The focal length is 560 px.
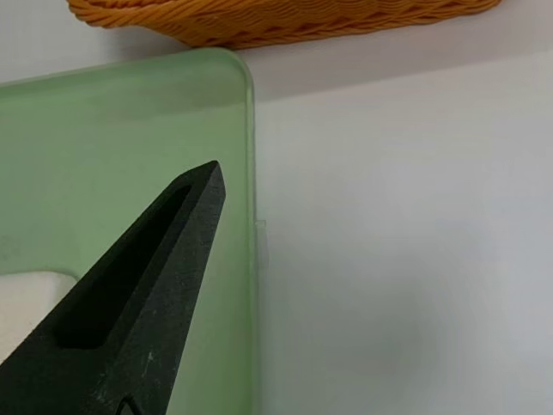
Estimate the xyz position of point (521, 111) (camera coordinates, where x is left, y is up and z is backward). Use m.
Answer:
(-0.152, 0.060, -0.325)

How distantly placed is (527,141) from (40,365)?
30.5 centimetres

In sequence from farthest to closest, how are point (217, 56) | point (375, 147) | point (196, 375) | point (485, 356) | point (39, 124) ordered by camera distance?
point (39, 124) → point (217, 56) → point (375, 147) → point (196, 375) → point (485, 356)

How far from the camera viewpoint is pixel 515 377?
0.881ft

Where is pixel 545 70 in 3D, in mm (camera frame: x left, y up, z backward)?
(-171, 88, -330)

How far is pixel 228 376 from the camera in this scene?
31.5 centimetres

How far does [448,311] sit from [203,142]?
193mm

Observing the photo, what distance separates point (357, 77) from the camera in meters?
0.369

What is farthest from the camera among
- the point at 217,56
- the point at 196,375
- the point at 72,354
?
the point at 217,56

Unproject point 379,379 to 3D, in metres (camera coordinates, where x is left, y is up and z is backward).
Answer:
(-0.055, -0.091, -0.290)

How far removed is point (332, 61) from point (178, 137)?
4.54 inches

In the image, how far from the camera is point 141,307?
0.276 feet

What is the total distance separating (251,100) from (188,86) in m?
0.051

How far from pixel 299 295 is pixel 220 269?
0.169 ft

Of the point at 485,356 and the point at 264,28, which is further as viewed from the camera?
the point at 264,28

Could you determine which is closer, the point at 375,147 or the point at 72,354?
the point at 72,354

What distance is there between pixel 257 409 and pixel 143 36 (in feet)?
0.924

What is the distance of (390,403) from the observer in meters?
0.284

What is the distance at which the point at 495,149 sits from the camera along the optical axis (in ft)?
1.051

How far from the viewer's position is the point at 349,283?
1.035 feet

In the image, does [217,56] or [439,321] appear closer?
[439,321]

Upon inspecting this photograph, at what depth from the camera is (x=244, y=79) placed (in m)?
0.388

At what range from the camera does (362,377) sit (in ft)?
0.962
